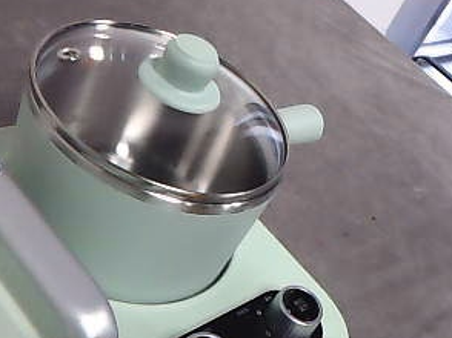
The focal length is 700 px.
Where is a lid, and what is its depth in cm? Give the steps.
Location: (142, 102)
Opposite edges: (30, 79), (285, 148)
Apparent span = sqrt((285 - 30)**2 + (148 - 79)**2) = 264 px
Actual span ~ 15.3 cm
Depth = focal length * actual span / apparent span = 700 * 15.3 / 264 = 40.6 cm
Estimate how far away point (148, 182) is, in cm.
35.0
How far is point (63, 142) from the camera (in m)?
0.354
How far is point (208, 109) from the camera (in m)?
0.403
